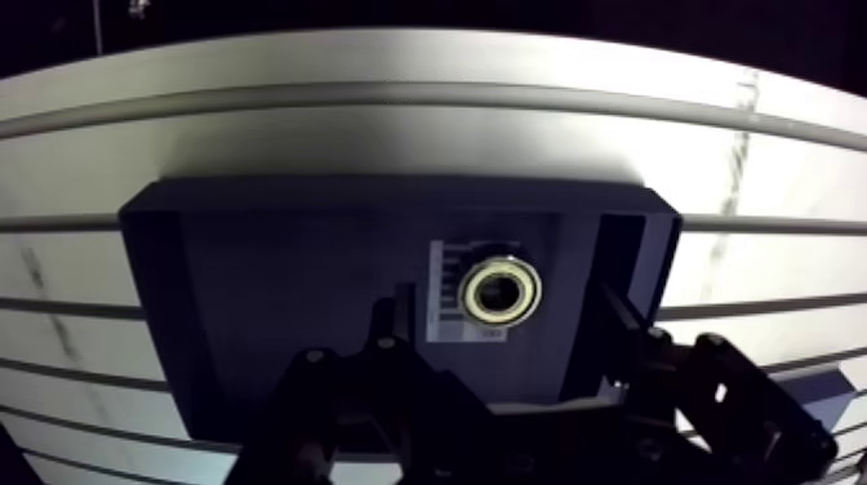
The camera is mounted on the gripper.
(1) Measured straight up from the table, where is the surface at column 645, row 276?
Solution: Relative to the table, the height of the surface at column 645, row 276 is 2.8 centimetres.
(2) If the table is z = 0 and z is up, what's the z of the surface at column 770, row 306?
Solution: Measured up from the table, the surface at column 770, row 306 is at 0.0 centimetres.
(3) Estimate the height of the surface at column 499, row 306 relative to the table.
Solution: The surface at column 499, row 306 is 1.6 centimetres above the table.
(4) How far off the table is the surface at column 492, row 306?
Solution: Measured up from the table, the surface at column 492, row 306 is at 1.6 centimetres.
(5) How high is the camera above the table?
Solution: The camera is 17.9 centimetres above the table.
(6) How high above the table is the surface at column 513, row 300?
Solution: Measured up from the table, the surface at column 513, row 300 is at 1.6 centimetres.
